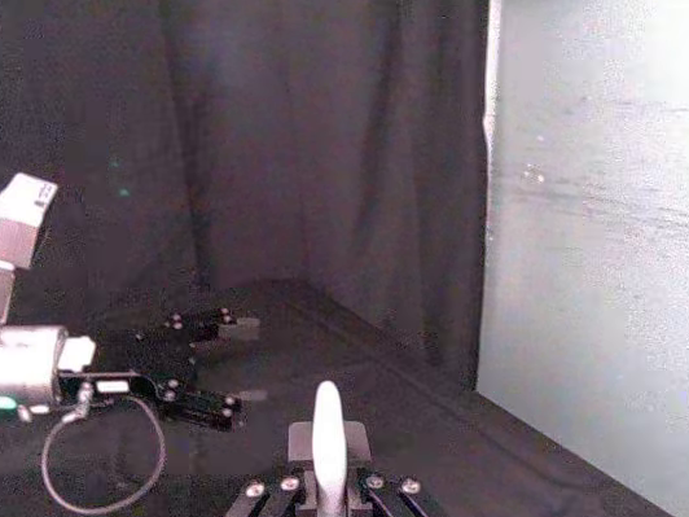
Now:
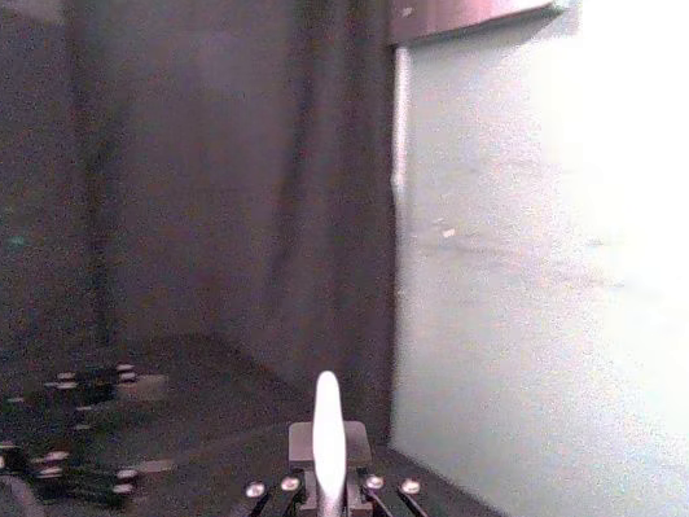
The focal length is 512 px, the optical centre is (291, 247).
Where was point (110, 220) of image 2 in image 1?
[206, 172]
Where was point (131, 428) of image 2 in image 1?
[230, 360]
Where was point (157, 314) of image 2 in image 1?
[250, 258]
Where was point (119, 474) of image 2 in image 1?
[222, 401]
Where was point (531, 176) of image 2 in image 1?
[636, 117]
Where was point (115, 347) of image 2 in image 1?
[218, 290]
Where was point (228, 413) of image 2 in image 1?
[316, 351]
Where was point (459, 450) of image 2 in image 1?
[543, 394]
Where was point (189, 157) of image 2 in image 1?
[277, 108]
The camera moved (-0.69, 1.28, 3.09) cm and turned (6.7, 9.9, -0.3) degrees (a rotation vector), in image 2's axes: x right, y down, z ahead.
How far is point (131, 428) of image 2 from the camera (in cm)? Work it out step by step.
Same point in image 1: (230, 360)
Lens distortion: small
Corrected for the turn = (230, 360) rotated by (-6.7, -9.9, 0.3) degrees = (133, 430)
Shift in x = 133 - 131 = 2 px, too small to triangulate
Depth by eye ~ 55.5 cm
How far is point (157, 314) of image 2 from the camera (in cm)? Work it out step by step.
Same point in image 1: (250, 258)
Lens distortion: small
Corrected for the turn = (250, 258) rotated by (-6.7, -9.9, 0.3) degrees = (158, 319)
Shift in y = 319 - 314 = 5 px, too small to triangulate
Depth by eye ~ 83.0 cm
